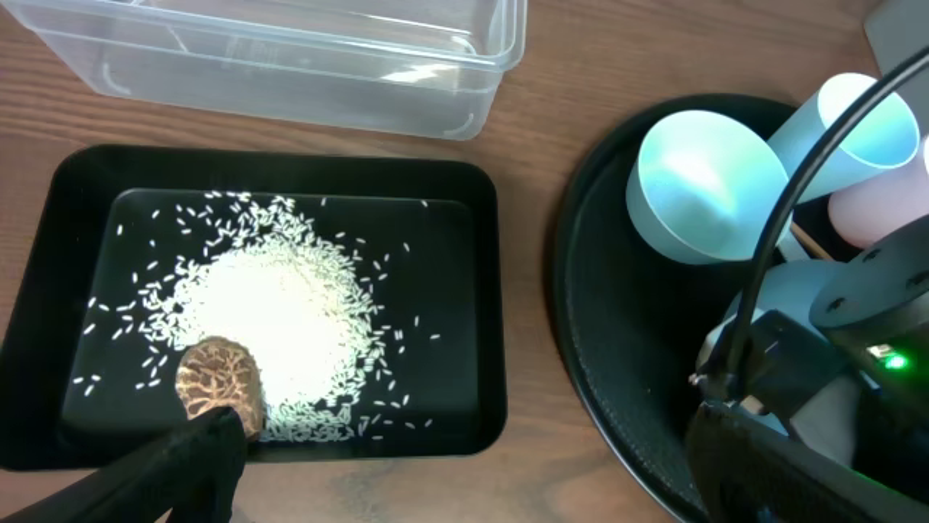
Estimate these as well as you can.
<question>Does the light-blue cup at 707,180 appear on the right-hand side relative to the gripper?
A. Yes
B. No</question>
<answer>A.</answer>
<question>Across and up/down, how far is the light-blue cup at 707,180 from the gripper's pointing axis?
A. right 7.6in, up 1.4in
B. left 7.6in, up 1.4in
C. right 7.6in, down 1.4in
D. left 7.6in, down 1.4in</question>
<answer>C.</answer>
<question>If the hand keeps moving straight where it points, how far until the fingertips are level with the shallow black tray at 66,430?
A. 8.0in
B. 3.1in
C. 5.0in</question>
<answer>C.</answer>
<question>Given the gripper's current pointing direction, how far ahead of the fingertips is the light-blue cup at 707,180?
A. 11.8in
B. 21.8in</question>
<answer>A.</answer>
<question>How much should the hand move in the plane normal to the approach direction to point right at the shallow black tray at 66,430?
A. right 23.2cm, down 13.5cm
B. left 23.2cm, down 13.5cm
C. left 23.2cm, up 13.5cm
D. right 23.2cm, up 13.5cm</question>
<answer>B.</answer>
